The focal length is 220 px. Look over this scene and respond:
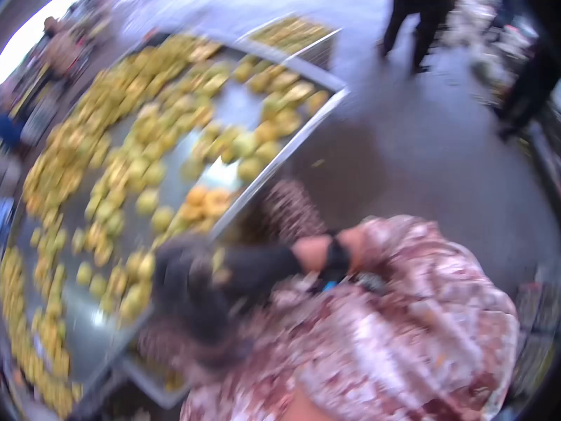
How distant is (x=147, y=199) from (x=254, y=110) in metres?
0.400

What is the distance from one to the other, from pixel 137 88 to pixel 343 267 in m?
0.873

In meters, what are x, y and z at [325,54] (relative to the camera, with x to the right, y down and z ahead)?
(0.265, -0.853, 0.944)

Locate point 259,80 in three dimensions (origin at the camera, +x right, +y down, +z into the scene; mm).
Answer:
(-59, -406, 582)

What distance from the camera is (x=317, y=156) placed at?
1082mm

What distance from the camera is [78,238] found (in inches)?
17.53

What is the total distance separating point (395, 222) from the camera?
287mm

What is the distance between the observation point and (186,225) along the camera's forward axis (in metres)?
0.463

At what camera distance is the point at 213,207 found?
47.6 centimetres

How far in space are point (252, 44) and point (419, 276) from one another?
43.60 inches

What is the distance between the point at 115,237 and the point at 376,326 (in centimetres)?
63.6

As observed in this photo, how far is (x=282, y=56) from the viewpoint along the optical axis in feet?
2.575

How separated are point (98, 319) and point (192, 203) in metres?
0.509

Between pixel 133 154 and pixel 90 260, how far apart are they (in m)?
0.358

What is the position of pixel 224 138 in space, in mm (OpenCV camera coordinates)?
(-141, -184, 518)

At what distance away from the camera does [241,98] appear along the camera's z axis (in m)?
0.591

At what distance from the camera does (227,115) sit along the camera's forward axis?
580 mm

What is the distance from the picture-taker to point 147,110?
56.2 cm
